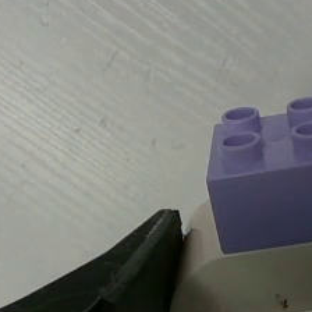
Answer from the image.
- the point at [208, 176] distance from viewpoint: 11.6 centimetres
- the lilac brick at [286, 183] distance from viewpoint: 11.1 centimetres
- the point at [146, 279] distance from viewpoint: 11.7 centimetres
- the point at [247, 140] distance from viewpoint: 12.3 centimetres
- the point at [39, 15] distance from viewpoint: 18.9 centimetres
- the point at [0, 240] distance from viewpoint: 21.1 centimetres
